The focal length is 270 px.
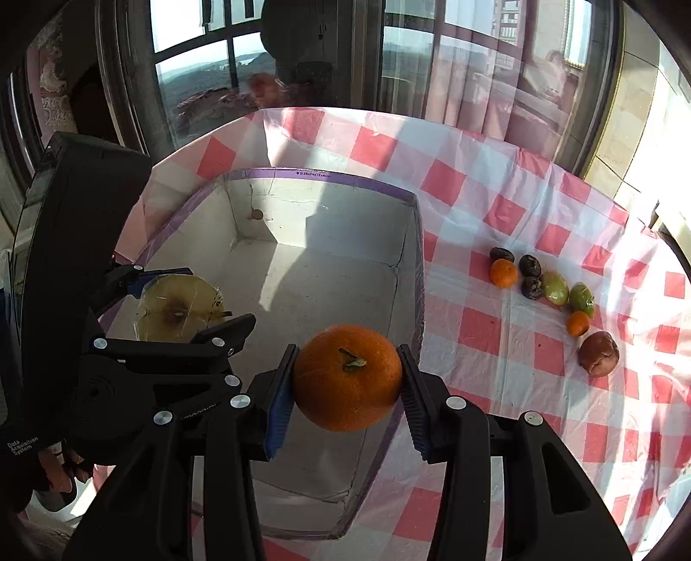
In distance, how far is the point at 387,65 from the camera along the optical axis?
321 millimetres

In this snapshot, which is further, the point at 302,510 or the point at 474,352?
the point at 474,352

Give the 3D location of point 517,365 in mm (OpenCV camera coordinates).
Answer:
(205, 95, 263)

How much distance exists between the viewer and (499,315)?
0.306 meters

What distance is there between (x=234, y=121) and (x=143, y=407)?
0.358m

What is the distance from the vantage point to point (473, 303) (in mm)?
318

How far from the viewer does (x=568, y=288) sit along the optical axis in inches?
12.04

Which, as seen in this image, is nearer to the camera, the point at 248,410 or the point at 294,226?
the point at 248,410

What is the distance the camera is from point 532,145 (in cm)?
46.8

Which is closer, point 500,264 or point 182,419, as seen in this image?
point 182,419

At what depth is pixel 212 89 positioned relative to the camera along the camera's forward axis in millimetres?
1062

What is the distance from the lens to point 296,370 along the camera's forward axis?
9.7cm

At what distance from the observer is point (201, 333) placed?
0.124m

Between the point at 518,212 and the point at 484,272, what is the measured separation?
0.111m

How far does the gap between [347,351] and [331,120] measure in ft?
1.140

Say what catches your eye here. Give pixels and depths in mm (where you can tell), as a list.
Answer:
- brown apple [599,353]
- red-and-white checked tablecloth [497,345]: 280 mm

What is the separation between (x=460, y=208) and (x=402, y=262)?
0.475 feet

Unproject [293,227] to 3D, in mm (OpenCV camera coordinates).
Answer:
(-72, -80, 346)
